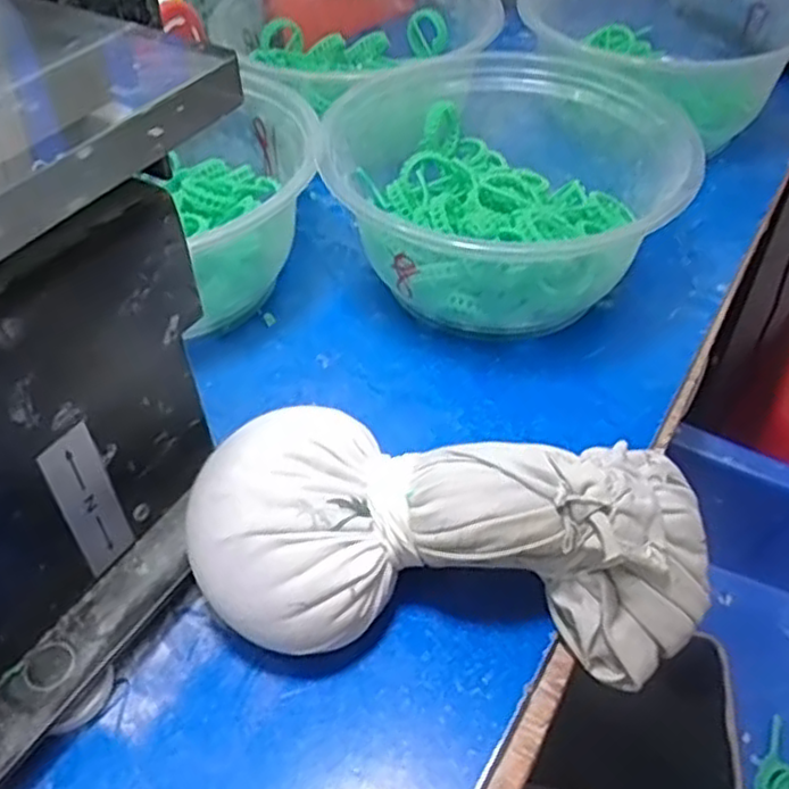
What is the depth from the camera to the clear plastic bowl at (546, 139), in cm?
30.9
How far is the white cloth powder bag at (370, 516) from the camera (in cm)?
21.5
